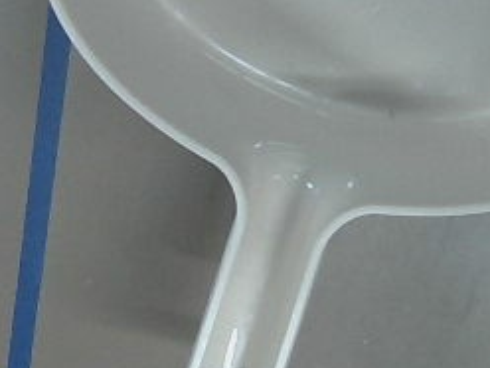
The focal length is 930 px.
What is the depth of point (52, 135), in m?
0.352
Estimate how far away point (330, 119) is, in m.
0.322
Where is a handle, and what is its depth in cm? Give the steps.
Pixel: (293, 208)
Edge pixels: (209, 300), (296, 333)
Span in pixels = √((296 − 209)² + (333 − 300)²) = 93 px
Real span ≈ 3.0 cm
Depth = focal length × real span / span in pixels = 930 × 3.0 / 93 = 30.0 cm
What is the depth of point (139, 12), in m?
0.310
